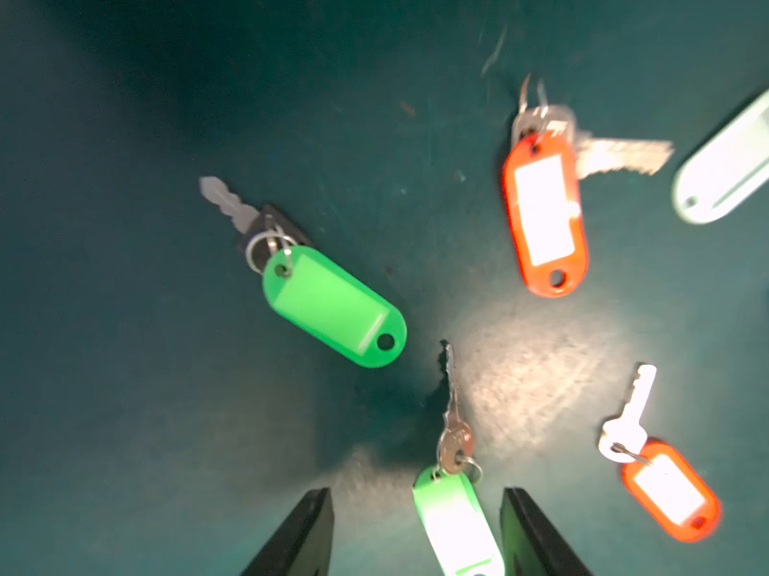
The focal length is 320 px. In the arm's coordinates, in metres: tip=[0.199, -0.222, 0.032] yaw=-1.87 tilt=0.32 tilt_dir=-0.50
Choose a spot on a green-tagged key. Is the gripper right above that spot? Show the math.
Green-tagged key: at (455, 523)
Where the gripper would land: (414, 439)
Error right in the image ≈ 0.014 m
Error up in the image ≈ -0.026 m
Image right, in the arm's axes = (cos(yaw), sin(yaw)) = (cos(-1.87), sin(-1.87)) = (-0.295, -0.956)
Image up, in the arm's axes = (-sin(yaw), cos(yaw)) = (0.956, -0.295)
Move = error right × image right + error up × image up = 0.014 × (-0.295, -0.956) + (-0.026) × (0.956, -0.295) = (-0.029, -0.006) m
Target = tip + move = (0.199, -0.222) + (-0.029, -0.006) = (0.170, -0.228) m
Distance to move = √((-0.029)² + (-0.006)²) = 0.030 m
Lined up (within 0.02 m)? 0.030 ≥ 0.02, so no
